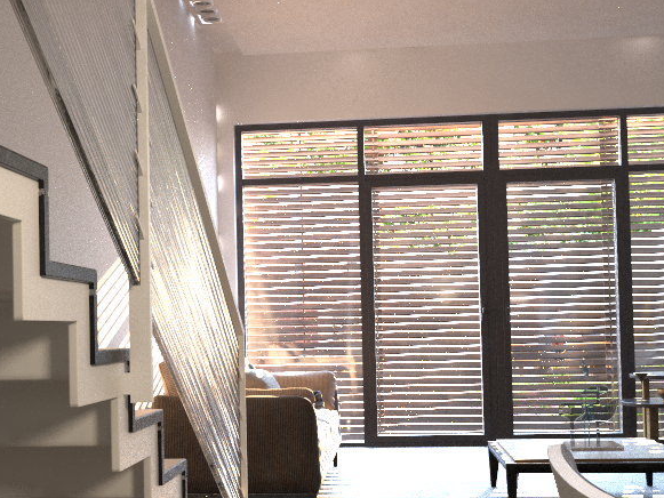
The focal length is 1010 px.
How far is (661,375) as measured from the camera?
805 centimetres

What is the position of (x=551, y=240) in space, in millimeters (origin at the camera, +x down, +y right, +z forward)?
(-71, 1925, 9007)

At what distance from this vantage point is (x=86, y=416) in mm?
2321

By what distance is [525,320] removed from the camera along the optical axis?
8.97 metres

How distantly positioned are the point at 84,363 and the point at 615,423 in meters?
7.56

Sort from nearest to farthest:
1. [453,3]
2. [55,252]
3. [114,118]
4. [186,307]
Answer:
[114,118], [186,307], [55,252], [453,3]

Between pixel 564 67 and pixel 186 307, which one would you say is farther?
pixel 564 67

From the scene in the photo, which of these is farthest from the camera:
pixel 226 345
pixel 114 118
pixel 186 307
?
pixel 226 345

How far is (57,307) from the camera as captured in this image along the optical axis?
6.14 ft

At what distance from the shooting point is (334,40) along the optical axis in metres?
8.42

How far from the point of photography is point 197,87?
26.9 ft

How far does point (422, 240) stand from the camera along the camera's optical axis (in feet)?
29.8

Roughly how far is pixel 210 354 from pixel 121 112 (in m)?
1.15

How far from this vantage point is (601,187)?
355 inches

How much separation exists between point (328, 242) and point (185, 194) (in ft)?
20.6

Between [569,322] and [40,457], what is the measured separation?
22.8 ft

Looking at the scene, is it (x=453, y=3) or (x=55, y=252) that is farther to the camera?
(x=453, y=3)

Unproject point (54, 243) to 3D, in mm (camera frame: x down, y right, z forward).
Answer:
(-24, -1262, 4555)

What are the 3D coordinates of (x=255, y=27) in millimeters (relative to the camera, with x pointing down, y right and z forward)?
(-1727, -603, 7996)

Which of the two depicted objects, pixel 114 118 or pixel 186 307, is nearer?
pixel 114 118

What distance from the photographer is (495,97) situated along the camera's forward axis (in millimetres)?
8958

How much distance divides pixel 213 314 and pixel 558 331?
6.21m

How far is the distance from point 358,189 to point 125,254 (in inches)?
276
